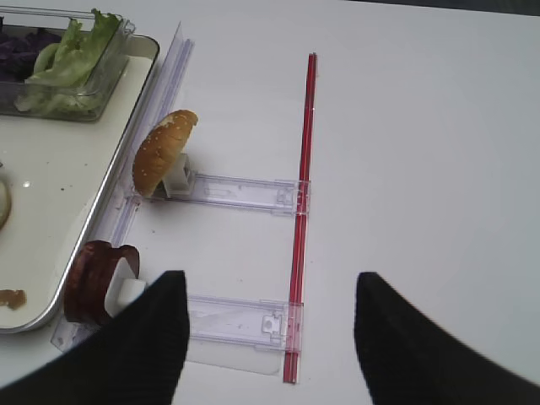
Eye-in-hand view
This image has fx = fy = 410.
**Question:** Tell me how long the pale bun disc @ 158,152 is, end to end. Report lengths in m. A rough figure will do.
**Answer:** 0.08 metres

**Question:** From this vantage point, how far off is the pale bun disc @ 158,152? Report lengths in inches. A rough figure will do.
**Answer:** 13 inches

